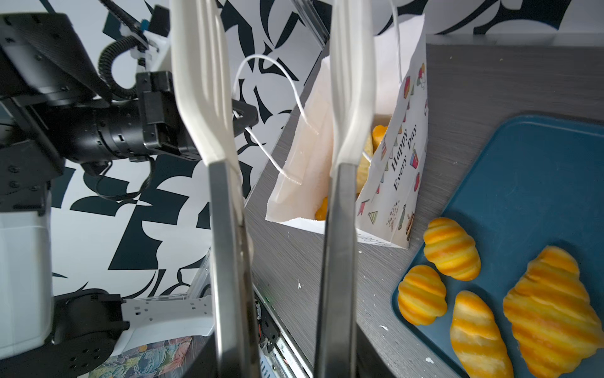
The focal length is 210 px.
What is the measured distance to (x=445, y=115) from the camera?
415 millimetres

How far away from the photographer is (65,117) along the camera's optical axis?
205 millimetres

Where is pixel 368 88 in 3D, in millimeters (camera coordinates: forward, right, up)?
(64, 24, 29)

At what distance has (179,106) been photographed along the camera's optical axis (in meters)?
0.071

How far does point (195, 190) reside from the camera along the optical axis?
678 mm

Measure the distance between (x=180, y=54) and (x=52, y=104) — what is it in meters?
0.228

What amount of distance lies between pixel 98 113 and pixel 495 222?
21.47 inches

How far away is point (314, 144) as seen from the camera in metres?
0.329

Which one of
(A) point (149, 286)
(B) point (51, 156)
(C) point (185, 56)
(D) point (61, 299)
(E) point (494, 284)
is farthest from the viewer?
(A) point (149, 286)

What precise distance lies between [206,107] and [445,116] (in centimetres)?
49.3

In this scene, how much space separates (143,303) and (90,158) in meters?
0.266

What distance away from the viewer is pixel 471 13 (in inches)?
15.85

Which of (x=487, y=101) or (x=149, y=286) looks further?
(x=149, y=286)

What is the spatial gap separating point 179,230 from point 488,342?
2.499 ft

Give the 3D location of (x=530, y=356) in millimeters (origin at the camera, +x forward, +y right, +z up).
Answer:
(267, 307, -195)

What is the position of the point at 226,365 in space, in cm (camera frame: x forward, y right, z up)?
(6.7, -1.9, -5.1)

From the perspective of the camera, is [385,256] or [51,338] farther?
[385,256]

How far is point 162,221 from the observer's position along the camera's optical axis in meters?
0.654

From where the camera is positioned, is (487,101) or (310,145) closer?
(310,145)

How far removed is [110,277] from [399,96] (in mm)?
832

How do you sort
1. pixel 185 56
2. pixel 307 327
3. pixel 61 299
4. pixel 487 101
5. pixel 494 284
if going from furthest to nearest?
pixel 307 327, pixel 487 101, pixel 494 284, pixel 61 299, pixel 185 56

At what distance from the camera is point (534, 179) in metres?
0.318

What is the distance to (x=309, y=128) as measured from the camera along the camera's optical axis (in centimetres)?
31.0
